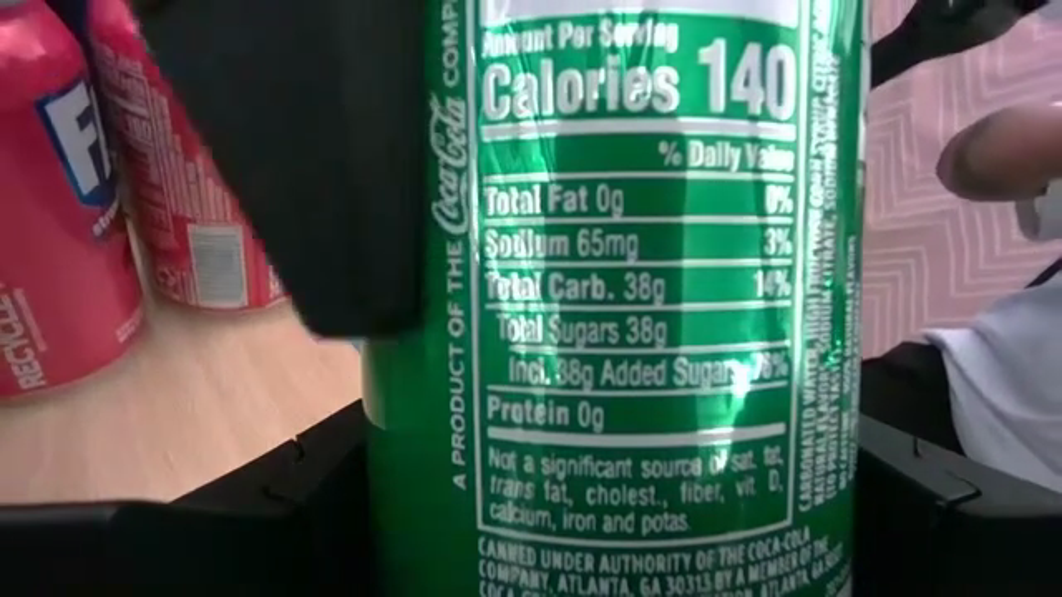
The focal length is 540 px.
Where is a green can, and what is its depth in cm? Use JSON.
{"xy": [614, 400], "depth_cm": 5.5}
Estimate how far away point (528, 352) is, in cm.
5.6
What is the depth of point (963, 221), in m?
1.98
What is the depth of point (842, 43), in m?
0.06
